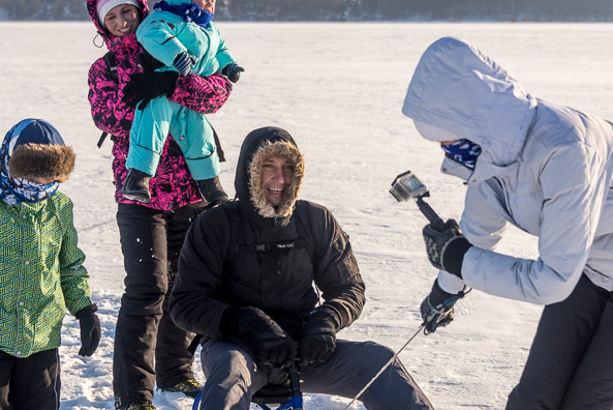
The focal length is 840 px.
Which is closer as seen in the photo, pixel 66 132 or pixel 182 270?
pixel 182 270

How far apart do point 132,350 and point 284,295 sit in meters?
0.72

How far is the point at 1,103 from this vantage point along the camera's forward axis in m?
12.9

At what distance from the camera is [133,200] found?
3253 millimetres

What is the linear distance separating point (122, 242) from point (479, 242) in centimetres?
156

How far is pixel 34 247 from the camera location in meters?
2.56

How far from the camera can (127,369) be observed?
3217mm

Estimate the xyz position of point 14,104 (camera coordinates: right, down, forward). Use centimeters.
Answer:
(-441, -152, 1273)

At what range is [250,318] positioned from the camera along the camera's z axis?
276 centimetres

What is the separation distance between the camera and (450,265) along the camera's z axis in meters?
2.18

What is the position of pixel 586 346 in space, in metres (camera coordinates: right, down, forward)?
(0.72, 0.36, 2.17)

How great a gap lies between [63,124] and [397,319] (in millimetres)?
7402

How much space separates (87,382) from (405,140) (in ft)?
21.6

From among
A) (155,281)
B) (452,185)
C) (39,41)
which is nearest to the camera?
(155,281)

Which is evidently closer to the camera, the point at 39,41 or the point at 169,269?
the point at 169,269

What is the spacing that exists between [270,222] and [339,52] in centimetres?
2201

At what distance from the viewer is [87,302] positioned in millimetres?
2733

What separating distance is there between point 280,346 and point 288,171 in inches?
23.7

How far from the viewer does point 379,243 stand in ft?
18.3

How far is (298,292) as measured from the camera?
2939mm

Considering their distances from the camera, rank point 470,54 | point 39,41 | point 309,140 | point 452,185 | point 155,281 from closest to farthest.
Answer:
point 470,54 < point 155,281 < point 452,185 < point 309,140 < point 39,41

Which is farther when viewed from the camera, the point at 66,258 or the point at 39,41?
the point at 39,41

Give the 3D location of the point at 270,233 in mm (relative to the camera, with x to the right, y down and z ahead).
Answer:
(-125, 98, 2905)
